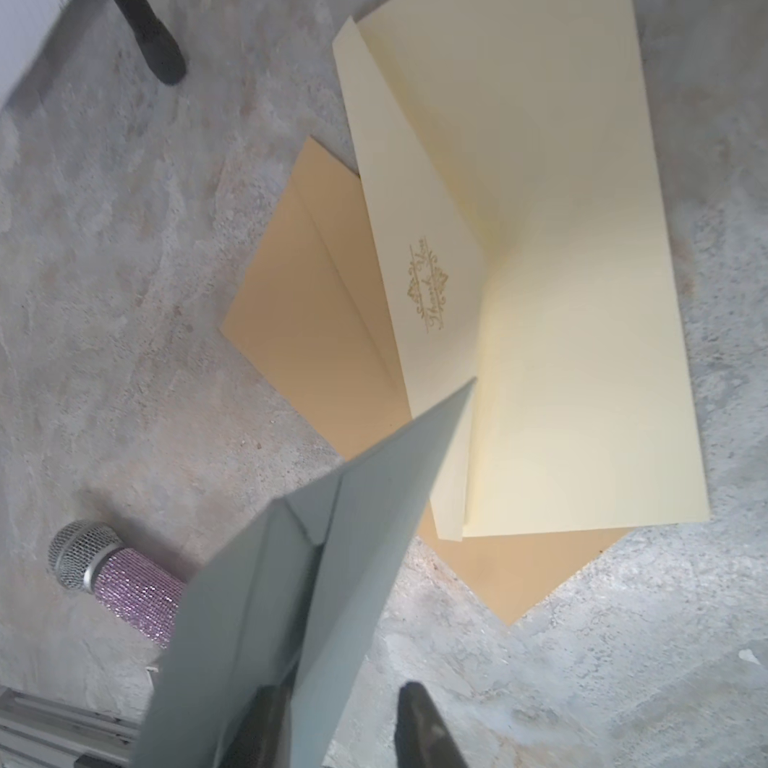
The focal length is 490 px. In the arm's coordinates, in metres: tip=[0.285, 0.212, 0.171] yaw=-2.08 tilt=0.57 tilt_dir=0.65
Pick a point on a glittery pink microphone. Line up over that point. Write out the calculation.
Glittery pink microphone: at (93, 561)
Where the gripper would land: (513, 469)
Error right in the picture ≈ -0.274 m
Error up in the picture ≈ -0.102 m
Picture right, in the arm's axes = (cos(yaw), sin(yaw)) = (cos(-2.08), sin(-2.08)) = (-0.487, -0.873)
Picture up, in the arm's axes = (-sin(yaw), cos(yaw)) = (0.873, -0.487)
Move = error right × picture right + error up × picture up = -0.274 × (-0.487, -0.873) + (-0.102) × (0.873, -0.487) = (0.044, 0.289) m
Goal = tip + move = (0.285, 0.212) + (0.044, 0.289) = (0.329, 0.501) m
Distance to move = √(0.044² + 0.289²) = 0.292 m
Lined up to begin with (within 0.02 m)? 0.292 ≥ 0.02, so no
